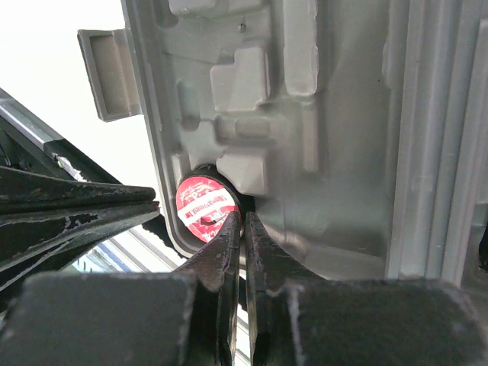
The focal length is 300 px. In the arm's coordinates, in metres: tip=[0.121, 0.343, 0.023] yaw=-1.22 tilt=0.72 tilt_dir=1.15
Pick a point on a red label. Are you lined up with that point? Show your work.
Red label: at (206, 203)
Going straight down, the gripper lands at: (242, 216)
Error right in the image ≈ -0.020 m
Error up in the image ≈ 0.004 m
Image right, in the arm's axes = (cos(yaw), sin(yaw)) = (cos(-1.22), sin(-1.22)) = (0.344, -0.939)
Image up, in the arm's axes = (-sin(yaw), cos(yaw)) = (0.939, 0.344)
Move = error right × image right + error up × image up = -0.020 × (0.344, -0.939) + 0.004 × (0.939, 0.344) = (-0.003, 0.020) m
Target = tip + move = (0.121, 0.343) + (-0.003, 0.020) = (0.118, 0.363) m
Distance to move = √((-0.003)² + 0.020²) = 0.02022 m
Lined up (within 0.02 m)? 0.02022 ≥ 0.02, so no
